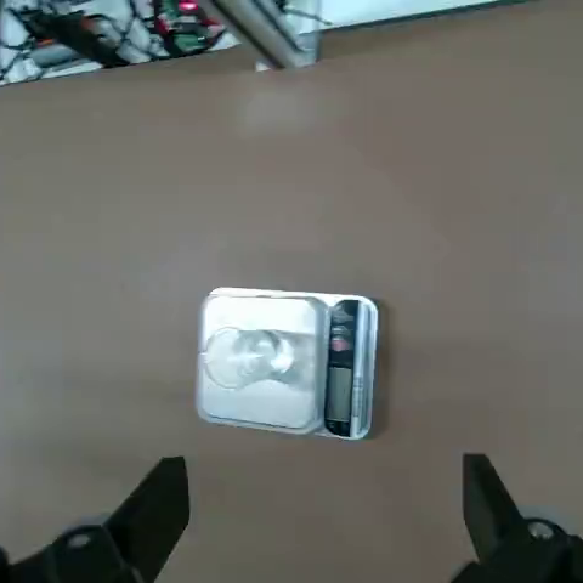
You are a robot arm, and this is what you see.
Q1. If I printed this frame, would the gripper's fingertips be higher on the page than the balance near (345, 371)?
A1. no

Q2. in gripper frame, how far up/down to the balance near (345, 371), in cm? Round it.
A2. 6 centimeters down

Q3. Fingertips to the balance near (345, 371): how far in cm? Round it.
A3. 33 centimeters

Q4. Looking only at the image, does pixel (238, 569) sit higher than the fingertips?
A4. no

